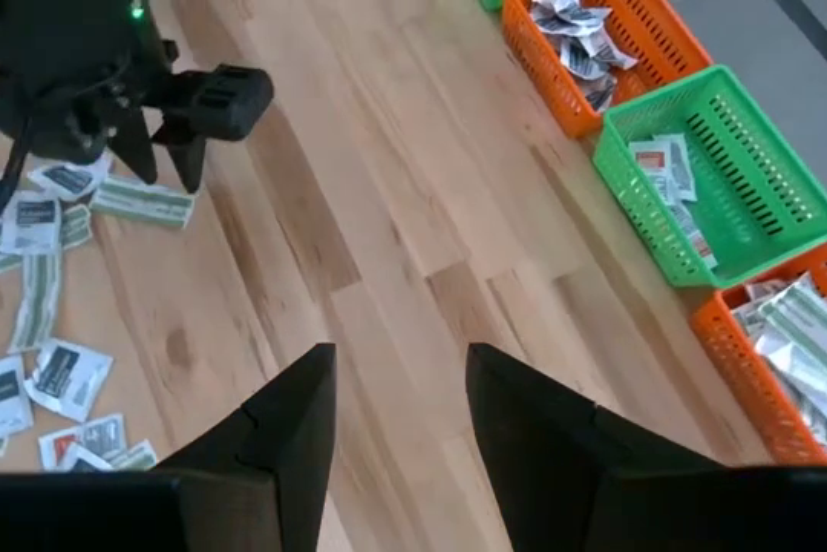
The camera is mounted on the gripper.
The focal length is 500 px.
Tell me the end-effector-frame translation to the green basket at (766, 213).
right 0.309 metres, down 0.035 metres, forward 0.285 metres
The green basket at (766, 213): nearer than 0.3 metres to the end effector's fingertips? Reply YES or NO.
NO
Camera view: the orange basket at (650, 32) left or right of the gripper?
right
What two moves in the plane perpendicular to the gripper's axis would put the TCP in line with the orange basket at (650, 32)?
right 0.235 metres, up 0.102 metres
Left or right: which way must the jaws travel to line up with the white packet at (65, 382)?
left
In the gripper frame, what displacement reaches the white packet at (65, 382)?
left 0.234 metres, down 0.150 metres, forward 0.222 metres
